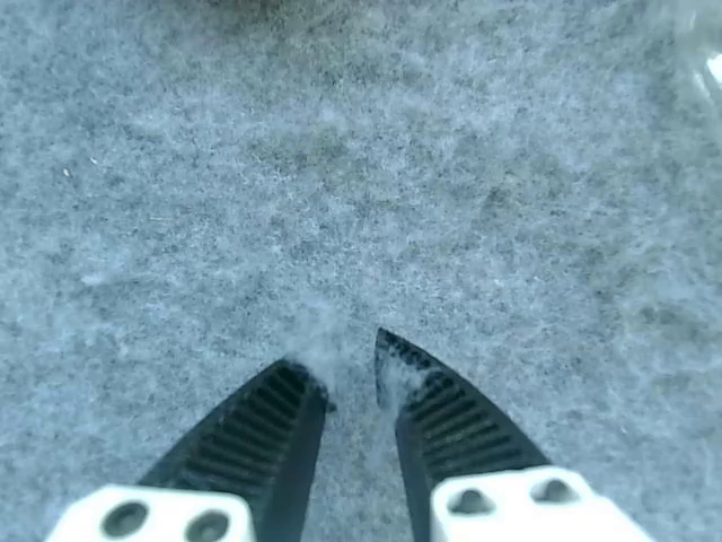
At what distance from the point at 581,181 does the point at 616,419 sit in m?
0.059

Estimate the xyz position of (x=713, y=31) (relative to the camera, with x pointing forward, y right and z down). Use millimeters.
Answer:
(123, 86, -58)

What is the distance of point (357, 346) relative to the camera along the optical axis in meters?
0.131

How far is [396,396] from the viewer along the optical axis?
108 millimetres

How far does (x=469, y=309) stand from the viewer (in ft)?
0.421

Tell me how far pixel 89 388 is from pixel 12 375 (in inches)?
0.92

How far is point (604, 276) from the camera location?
12.5 centimetres

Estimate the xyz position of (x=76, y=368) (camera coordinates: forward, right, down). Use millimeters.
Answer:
(140, -78, 27)

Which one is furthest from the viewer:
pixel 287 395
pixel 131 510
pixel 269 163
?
pixel 269 163

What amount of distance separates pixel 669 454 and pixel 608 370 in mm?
24

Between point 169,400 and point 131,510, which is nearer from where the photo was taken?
point 131,510

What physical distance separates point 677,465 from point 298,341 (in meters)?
0.097

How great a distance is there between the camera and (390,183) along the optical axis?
0.131 metres

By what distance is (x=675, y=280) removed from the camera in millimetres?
123

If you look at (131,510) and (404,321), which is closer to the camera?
(131,510)

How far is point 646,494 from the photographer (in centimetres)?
12.2

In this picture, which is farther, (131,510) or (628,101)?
(628,101)

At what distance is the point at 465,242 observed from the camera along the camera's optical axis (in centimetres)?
12.9

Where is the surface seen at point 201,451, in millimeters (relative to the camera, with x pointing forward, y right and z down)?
(91, -28, 32)

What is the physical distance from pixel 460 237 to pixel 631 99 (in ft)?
0.174

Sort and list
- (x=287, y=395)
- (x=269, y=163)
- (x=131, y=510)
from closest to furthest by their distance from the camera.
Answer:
1. (x=131, y=510)
2. (x=287, y=395)
3. (x=269, y=163)

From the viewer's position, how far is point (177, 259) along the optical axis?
137 mm
